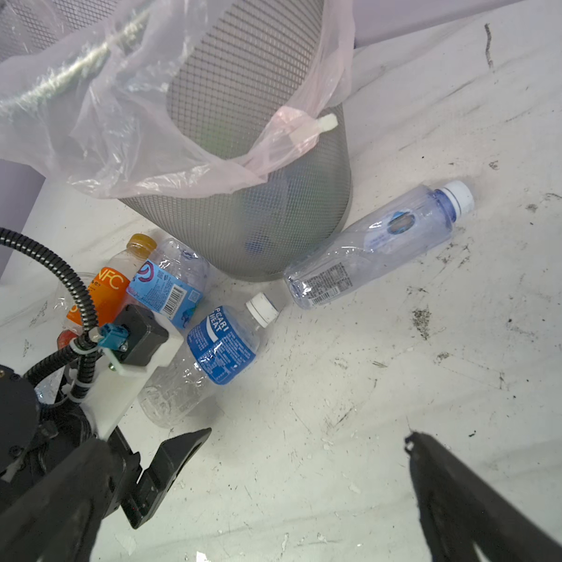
If a perception system reported the light-blue-labelled bottle located at (168, 287)'s side relative to the gripper in the camera view with left and right swapped by a bug, which side would it report, right or left? Format: JSON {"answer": "right"}
Going to the light-blue-labelled bottle located at (168, 287) and then back again, does the gripper move rightward first, in the camera's view? Format: JSON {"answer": "no"}
